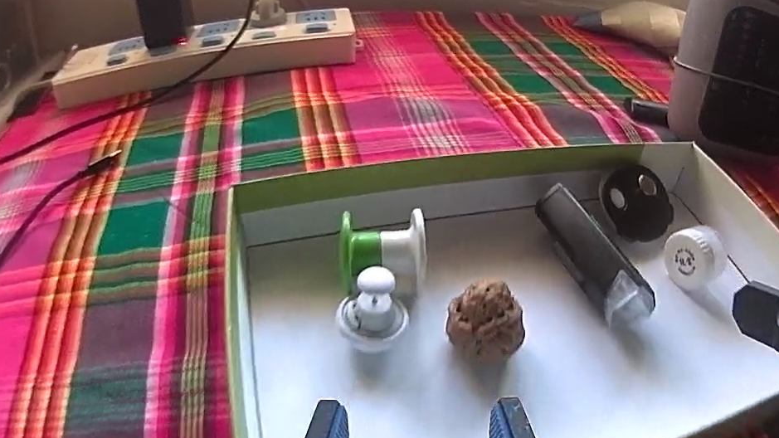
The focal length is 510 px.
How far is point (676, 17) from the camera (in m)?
0.425
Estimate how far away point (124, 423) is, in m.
0.159
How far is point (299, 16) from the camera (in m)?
0.382
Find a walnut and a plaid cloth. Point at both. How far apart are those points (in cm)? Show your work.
Walnut: pixel (483, 323), depth ≈ 16.8 cm
Plaid cloth: pixel (73, 414), depth ≈ 15.9 cm
Difference in the image plane ≈ 15.7 cm
Depth difference = 16.8 − 15.9 = 0.9 cm
Straight-line distance = √(difference in the image plane² + depth difference²) = √(15.7² + 0.9²) = 15.7 cm
